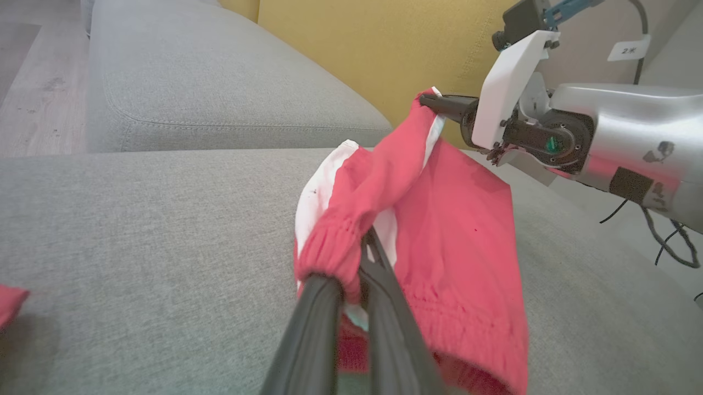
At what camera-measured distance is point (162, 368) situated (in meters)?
0.110

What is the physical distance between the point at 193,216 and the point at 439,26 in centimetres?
64.0

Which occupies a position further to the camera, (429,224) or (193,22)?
(193,22)

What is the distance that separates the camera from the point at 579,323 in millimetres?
218

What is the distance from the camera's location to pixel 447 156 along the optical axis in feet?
0.855

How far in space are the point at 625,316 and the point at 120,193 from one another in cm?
45.5

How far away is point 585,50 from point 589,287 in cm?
66.9

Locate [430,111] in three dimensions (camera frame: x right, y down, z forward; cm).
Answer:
(8.5, -10.6, 28.7)

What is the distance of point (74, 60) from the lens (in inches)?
42.88

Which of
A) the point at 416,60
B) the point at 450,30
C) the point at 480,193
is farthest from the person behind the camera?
the point at 416,60

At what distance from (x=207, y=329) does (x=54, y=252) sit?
0.094m

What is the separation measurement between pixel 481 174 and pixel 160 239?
0.260 metres

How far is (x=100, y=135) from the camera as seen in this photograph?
34.8 centimetres

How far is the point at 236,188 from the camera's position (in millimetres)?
217

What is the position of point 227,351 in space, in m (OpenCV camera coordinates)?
(-0.058, 0.066, 0.122)

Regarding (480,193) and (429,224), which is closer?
(429,224)

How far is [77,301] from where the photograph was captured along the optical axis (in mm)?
118

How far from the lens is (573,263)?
296 millimetres

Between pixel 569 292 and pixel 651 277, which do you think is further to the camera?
pixel 651 277

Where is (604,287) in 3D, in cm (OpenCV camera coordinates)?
(27.6, 8.6, 28.1)

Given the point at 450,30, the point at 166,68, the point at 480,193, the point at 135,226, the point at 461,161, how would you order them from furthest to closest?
the point at 450,30 → the point at 166,68 → the point at 461,161 → the point at 480,193 → the point at 135,226

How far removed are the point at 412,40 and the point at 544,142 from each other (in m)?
0.556

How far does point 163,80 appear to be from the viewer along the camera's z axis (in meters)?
0.391
